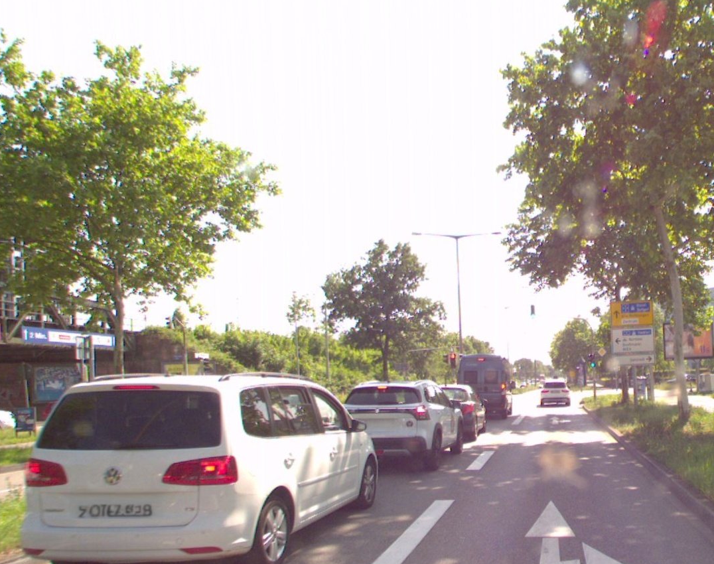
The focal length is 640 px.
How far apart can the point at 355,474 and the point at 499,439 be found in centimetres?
972

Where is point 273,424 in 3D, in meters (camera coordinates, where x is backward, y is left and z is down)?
(-5.97, 0.67, 1.24)

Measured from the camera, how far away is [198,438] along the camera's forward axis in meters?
5.21

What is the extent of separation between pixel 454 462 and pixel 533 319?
26.1 metres

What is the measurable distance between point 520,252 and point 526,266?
4.27ft

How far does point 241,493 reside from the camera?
5.17m

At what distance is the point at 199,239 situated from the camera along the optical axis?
2345 centimetres

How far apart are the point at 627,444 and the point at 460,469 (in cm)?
441

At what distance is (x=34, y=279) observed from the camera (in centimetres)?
2576

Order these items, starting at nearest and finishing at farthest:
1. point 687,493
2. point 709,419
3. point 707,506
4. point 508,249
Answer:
point 707,506, point 687,493, point 709,419, point 508,249

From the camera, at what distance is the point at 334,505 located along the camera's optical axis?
6.86m

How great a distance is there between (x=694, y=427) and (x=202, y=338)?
5334 centimetres

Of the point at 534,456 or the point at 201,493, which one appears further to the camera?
the point at 534,456

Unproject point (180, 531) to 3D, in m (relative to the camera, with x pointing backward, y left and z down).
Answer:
(-4.92, 1.19, 1.76)

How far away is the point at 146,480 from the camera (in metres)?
5.10

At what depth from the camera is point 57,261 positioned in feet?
78.6

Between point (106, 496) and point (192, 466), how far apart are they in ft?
1.90

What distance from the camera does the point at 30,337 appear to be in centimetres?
4840

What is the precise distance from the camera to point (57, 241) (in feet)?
78.7

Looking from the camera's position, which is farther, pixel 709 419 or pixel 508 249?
pixel 508 249

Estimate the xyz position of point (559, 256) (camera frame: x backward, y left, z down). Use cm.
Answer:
(-2924, -937, -134)

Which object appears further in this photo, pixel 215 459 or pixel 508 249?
pixel 508 249

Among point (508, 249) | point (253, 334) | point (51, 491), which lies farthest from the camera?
point (253, 334)
